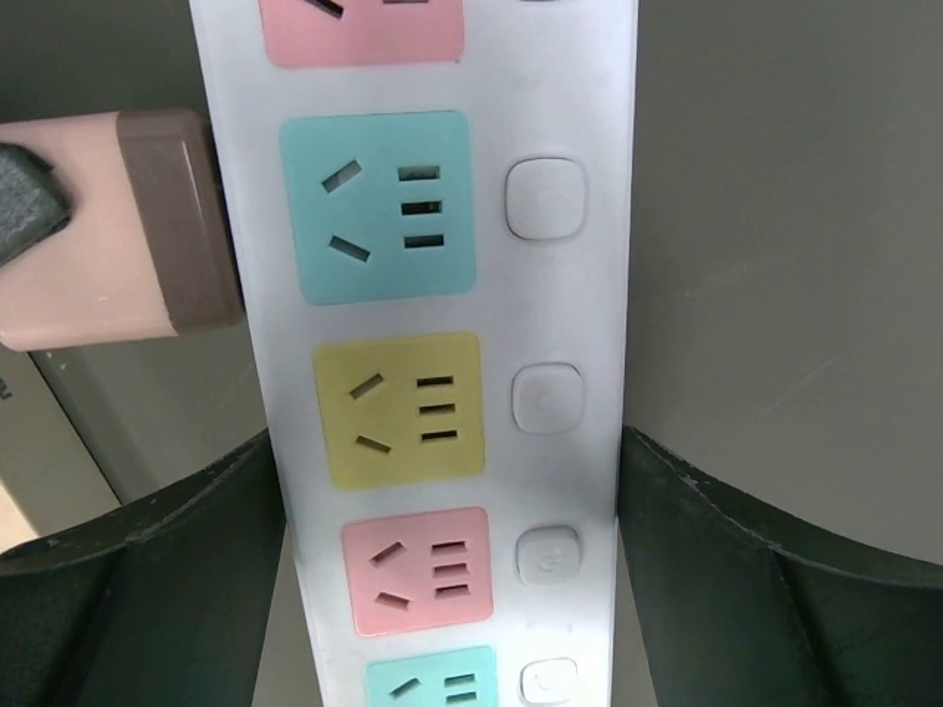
Is the white power strip near <428, 153> within a radius of 13 cm around the gripper fingertips? Write 1 for yes and 0 for no.
1

Work out how far the white socket strip near <541, 81> is from the camera's viewpoint. Use centimetres. Roughly is fine.
11 cm.

Is the white socket strip near <541, 81> within 4 cm of the gripper's line of approach? Write 1 for yes and 0 for no.
0

